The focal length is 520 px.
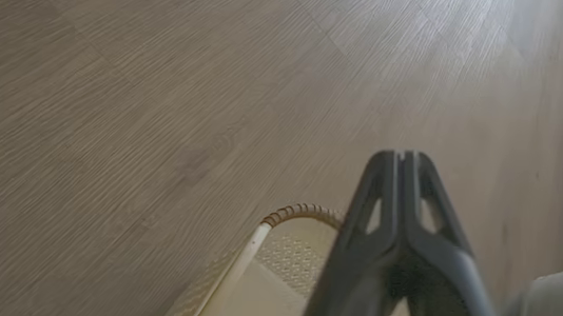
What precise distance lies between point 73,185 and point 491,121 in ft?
2.722

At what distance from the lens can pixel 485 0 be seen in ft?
4.139

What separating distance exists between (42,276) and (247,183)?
0.733ft

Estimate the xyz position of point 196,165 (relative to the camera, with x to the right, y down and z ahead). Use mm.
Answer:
(-90, 7, 611)

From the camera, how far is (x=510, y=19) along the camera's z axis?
1.325m

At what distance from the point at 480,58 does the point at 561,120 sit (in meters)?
0.386

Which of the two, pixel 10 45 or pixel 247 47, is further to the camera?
pixel 247 47

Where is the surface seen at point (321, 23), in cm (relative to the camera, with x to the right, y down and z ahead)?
(6.0, -21.6, 82.2)

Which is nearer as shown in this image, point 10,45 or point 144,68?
point 10,45

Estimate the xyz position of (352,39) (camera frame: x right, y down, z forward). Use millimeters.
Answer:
(115, -199, 854)

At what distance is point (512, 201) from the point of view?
3.244ft

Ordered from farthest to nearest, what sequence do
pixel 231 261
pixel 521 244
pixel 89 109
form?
pixel 521 244 → pixel 89 109 → pixel 231 261

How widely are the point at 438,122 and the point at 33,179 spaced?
25.49 inches

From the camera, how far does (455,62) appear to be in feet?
3.427

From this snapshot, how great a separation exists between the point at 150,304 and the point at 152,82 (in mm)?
234

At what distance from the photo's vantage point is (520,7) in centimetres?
141.1

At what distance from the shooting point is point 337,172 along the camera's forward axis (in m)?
0.731

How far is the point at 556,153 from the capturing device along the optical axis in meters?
1.200

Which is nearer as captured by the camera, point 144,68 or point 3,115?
point 3,115

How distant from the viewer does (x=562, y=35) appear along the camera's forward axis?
1.577 m

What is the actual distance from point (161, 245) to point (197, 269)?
4.3cm

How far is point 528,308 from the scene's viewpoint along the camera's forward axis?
2.231 feet

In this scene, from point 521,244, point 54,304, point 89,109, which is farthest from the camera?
point 521,244
